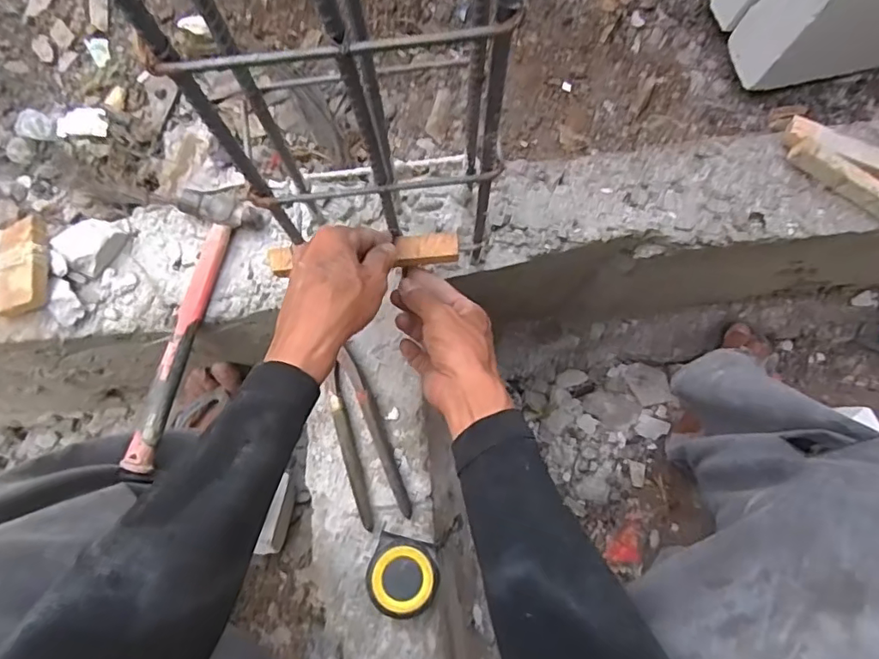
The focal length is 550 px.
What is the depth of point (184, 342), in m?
0.60
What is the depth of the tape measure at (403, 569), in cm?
54.5
